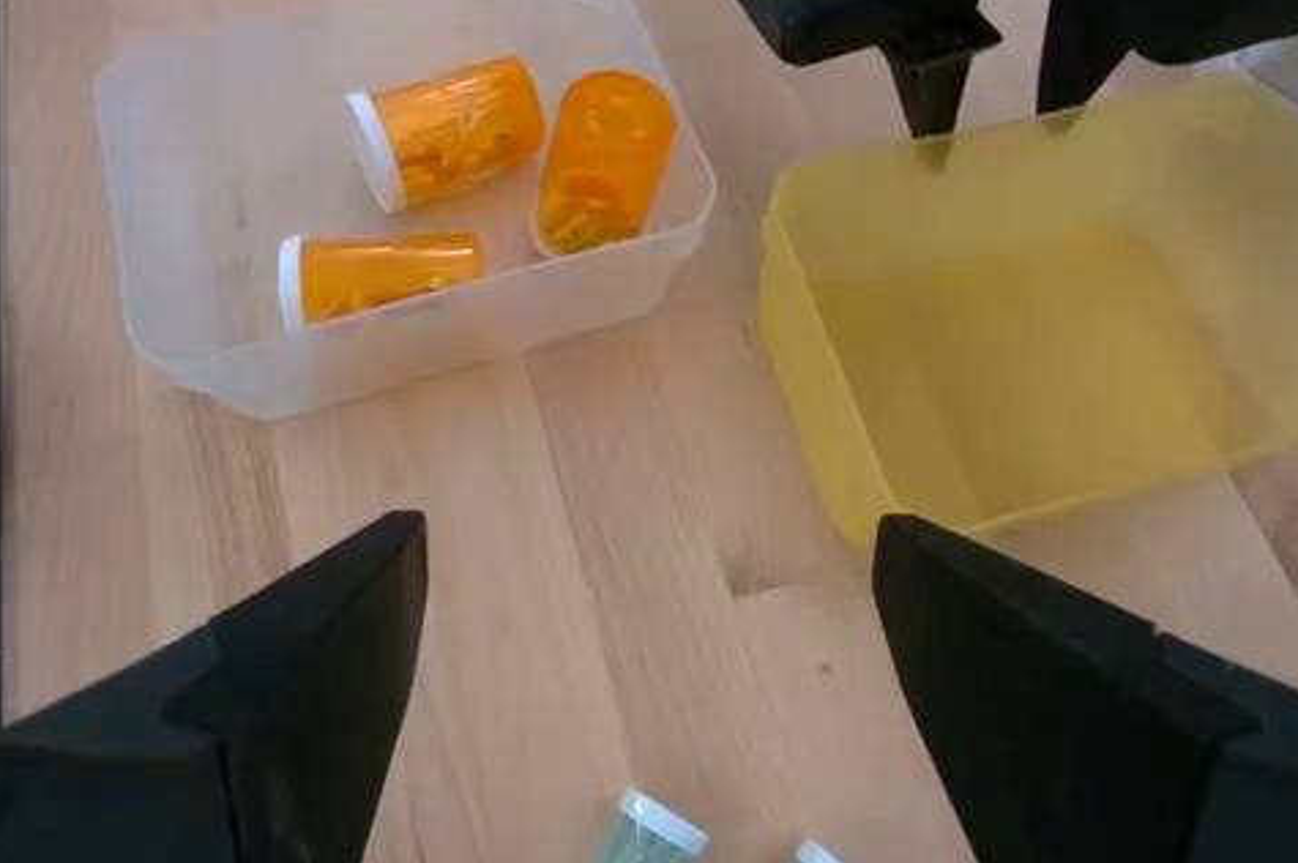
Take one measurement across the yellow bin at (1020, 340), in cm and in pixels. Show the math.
True size ≈ 13.7 cm
Edges: (1049, 119), (1147, 486)
Apparent size = √((1147 - 1049)² + (486 - 119)²) = 380 px
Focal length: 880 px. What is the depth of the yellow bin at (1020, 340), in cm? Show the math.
Depth = focal length · true size / apparent size = 880 · 13.7 / 380 = 31.7 cm
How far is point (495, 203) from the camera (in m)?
0.36
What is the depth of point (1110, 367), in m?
0.33
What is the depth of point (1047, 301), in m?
0.34
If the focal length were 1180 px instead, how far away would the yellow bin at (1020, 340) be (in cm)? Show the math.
Depth = focal length · true size / apparent size = 1180 · 13.7 / 380 = 42.5 cm
